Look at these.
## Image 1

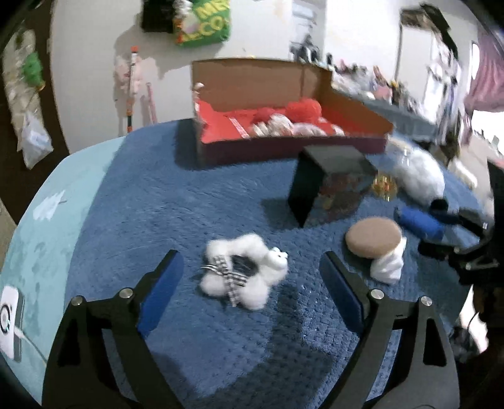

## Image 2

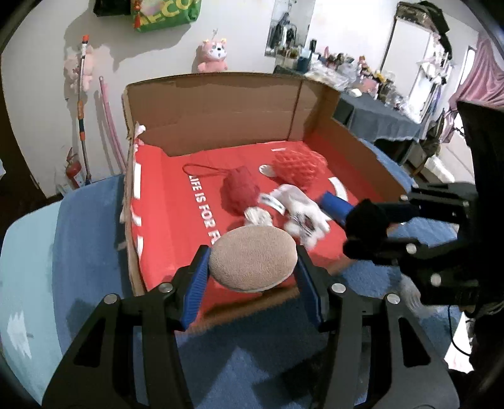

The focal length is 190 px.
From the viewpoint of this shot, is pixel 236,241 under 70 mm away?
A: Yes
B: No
B
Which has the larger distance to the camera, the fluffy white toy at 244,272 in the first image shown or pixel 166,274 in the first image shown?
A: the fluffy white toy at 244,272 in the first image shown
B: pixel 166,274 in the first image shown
A
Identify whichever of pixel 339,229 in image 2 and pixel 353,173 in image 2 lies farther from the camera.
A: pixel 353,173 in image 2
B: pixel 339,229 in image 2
A
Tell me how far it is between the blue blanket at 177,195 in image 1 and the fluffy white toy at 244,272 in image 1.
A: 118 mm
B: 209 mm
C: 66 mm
A
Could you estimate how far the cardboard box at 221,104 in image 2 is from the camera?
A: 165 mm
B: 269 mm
B
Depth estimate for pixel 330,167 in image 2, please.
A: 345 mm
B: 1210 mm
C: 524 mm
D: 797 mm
A
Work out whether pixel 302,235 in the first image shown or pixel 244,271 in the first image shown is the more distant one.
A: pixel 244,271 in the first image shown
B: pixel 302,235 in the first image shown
B
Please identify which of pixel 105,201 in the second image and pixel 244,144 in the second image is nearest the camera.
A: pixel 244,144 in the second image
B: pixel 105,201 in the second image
B
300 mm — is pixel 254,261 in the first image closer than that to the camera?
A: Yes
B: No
A
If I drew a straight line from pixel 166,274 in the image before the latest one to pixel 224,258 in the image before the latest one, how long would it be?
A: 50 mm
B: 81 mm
A
